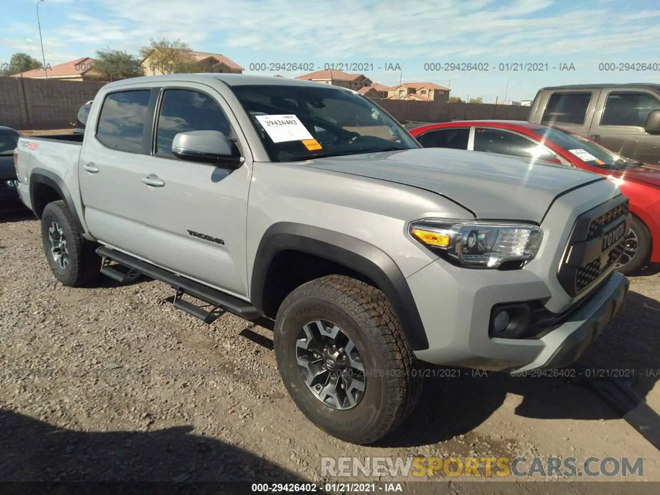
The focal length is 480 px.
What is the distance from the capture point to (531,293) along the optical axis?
2.11 m

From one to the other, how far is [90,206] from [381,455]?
10.6 ft

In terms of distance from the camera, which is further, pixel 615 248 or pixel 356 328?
pixel 615 248

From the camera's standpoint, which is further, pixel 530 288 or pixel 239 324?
pixel 239 324

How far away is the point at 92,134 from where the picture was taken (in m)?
4.22

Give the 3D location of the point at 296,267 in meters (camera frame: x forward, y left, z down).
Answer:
(2.89, 0.21, 0.12)

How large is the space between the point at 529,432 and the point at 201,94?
2984 millimetres

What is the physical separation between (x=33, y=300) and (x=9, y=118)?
87.0 feet

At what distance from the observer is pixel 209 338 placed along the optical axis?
3.80 meters

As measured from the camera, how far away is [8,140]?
25.9 feet

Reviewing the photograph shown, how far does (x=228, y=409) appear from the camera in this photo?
290 cm

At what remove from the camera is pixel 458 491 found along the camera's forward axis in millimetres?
2322

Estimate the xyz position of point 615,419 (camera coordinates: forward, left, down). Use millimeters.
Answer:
(2875, -1721, 1035)

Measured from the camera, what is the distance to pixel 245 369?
3365mm

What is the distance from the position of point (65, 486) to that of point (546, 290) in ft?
8.02

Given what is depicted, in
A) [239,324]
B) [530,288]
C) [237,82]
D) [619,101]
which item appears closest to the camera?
[530,288]

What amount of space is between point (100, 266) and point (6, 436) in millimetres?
2310

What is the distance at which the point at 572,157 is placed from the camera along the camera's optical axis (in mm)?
5023

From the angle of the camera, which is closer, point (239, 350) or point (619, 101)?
point (239, 350)

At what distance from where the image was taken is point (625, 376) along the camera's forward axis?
327cm

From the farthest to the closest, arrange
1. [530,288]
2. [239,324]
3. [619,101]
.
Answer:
1. [619,101]
2. [239,324]
3. [530,288]

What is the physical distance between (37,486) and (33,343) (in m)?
1.68

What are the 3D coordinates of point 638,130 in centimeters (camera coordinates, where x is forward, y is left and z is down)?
(669, -432, -164)
